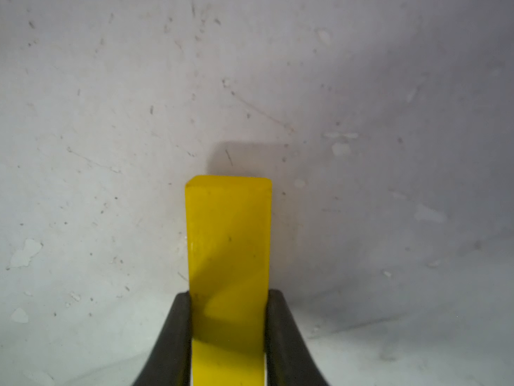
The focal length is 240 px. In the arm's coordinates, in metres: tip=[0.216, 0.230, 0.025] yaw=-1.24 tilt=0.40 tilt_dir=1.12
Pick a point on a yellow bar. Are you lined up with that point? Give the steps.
Yellow bar: pixel (227, 202)
Going straight down, the gripper lands at: (228, 306)
Error right in the picture ≈ 0.001 m
Error up in the picture ≈ 0.043 m
Picture right, in the arm's axes = (cos(yaw), sin(yaw)) = (cos(-1.24), sin(-1.24)) = (0.325, -0.946)
Picture up, in the arm's axes = (-sin(yaw), cos(yaw)) = (0.946, 0.325)
Move = error right × picture right + error up × picture up = 0.001 × (0.325, -0.946) + 0.043 × (0.946, 0.325) = (0.041, 0.013) m
New position = tip + move = (0.216, 0.230) + (0.041, 0.013) = (0.257, 0.243) m
Length of the move = √(0.041² + 0.013²) = 0.043 m
Lined up (within 0.02 m)? 0.043 ≥ 0.02, so no
